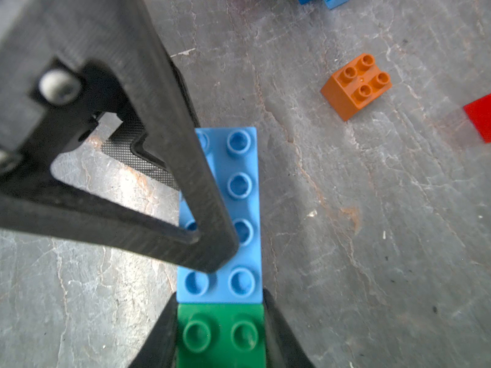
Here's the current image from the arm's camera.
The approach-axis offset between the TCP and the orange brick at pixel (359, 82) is 0.104 meters.
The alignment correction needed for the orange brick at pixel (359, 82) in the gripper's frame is 0.101 meters right and 0.082 meters up.
